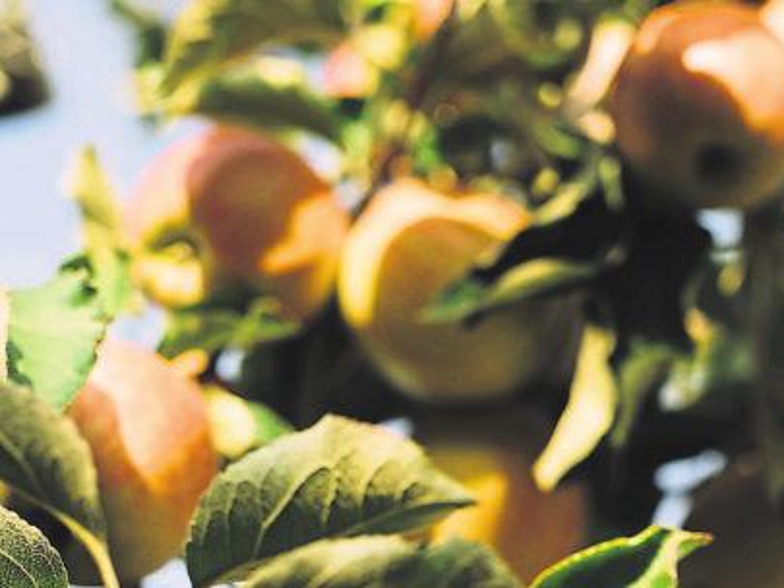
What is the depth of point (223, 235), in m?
1.27
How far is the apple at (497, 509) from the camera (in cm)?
124.2
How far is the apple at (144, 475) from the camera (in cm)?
111.4
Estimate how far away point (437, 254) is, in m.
1.25
